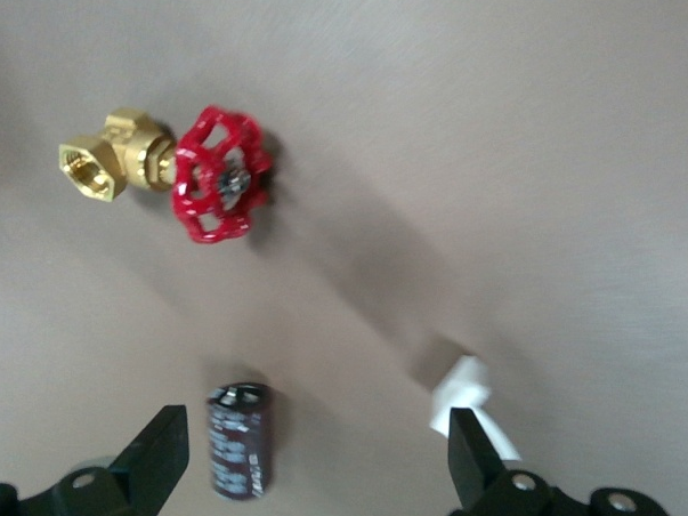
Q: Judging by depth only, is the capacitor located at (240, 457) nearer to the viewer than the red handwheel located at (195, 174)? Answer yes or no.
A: no
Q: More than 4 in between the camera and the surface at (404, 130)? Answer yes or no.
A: yes
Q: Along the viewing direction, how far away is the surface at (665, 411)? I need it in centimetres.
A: 17.9
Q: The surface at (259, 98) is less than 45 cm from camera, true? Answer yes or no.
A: yes
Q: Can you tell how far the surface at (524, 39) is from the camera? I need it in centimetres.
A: 15.9
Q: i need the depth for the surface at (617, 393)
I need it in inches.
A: 7.1
